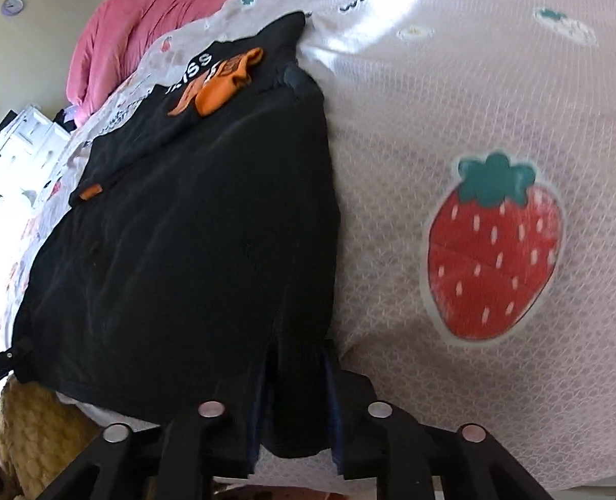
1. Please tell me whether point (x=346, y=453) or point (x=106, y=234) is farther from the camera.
point (x=106, y=234)
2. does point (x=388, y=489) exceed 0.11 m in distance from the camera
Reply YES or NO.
NO
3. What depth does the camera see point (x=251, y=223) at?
0.156 m
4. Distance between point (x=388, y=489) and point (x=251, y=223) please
0.132 m
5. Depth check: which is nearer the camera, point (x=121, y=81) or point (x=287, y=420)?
point (x=287, y=420)
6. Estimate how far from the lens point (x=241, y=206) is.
0.163 m
